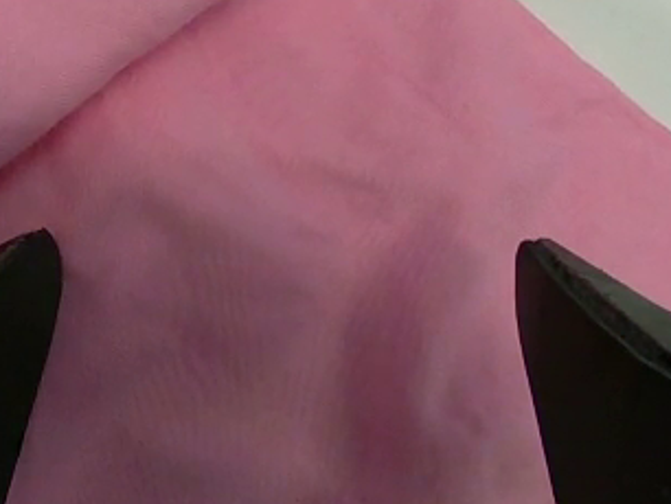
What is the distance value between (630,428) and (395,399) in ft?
0.259

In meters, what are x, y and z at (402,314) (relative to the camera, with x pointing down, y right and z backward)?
(0.012, 0.013, -0.175)

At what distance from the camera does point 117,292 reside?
156mm

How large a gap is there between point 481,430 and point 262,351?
49 millimetres

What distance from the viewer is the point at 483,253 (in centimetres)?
18.4

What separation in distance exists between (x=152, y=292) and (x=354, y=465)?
2.03 inches

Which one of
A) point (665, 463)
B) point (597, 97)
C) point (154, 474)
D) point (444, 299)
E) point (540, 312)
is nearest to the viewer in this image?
point (665, 463)

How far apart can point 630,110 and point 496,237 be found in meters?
0.052

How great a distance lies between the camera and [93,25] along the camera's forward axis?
146mm

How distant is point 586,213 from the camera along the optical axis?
0.201 m

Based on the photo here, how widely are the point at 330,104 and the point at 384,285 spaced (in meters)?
0.038

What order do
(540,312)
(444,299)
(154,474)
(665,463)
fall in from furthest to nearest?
(444,299), (154,474), (540,312), (665,463)

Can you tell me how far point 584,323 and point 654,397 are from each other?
0.023 m

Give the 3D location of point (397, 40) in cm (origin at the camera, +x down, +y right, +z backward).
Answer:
(-4.5, 1.3, -18.1)

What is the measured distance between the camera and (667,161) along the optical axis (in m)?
0.210

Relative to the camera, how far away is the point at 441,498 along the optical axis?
17.5cm

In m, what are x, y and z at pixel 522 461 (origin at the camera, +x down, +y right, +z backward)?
(0.042, 0.038, -0.183)

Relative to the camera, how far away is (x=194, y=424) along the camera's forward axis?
0.160m

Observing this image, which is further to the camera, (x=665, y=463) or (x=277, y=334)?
(x=277, y=334)

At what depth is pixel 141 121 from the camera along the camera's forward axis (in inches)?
6.14

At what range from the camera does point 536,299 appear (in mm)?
139

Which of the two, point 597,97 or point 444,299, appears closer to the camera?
point 444,299

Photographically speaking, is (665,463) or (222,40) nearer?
(665,463)
